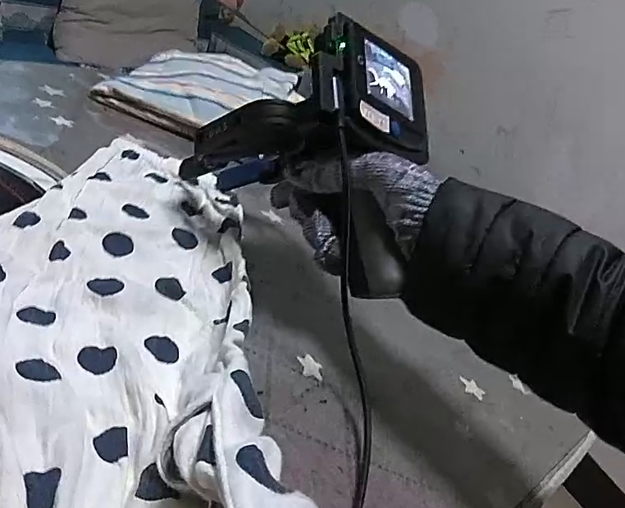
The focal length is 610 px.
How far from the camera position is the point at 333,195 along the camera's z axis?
39.8cm

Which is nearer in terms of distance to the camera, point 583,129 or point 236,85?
point 236,85

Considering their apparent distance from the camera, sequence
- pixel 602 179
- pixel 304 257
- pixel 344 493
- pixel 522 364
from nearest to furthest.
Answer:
1. pixel 344 493
2. pixel 522 364
3. pixel 304 257
4. pixel 602 179

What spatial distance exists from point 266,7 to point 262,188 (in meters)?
2.184

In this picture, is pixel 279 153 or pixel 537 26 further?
pixel 537 26

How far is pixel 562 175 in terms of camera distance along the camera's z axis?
185.3cm

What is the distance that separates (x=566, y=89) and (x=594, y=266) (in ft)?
5.690

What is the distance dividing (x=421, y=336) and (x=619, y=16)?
1738 millimetres

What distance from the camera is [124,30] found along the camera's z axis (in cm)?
205.8

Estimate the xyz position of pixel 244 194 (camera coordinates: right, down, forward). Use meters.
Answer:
(-0.061, -0.056, 0.557)

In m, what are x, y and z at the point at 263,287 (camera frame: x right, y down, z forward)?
(-0.034, 0.023, 0.422)

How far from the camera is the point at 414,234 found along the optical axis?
0.372m

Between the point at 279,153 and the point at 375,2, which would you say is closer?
the point at 279,153

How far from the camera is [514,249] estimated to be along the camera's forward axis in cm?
34.3

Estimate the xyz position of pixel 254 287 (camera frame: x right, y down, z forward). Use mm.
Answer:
(-39, 23, 415)

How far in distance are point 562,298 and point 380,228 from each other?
0.394 ft

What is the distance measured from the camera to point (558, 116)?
6.063 ft

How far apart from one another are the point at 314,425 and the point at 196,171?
21.1cm

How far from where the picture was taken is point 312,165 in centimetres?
40.2

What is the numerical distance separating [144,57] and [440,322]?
201.7 cm

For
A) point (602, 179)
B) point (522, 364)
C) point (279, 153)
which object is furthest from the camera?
point (602, 179)

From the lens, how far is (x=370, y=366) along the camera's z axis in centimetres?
40.1

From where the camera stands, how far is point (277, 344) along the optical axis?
36.8 centimetres
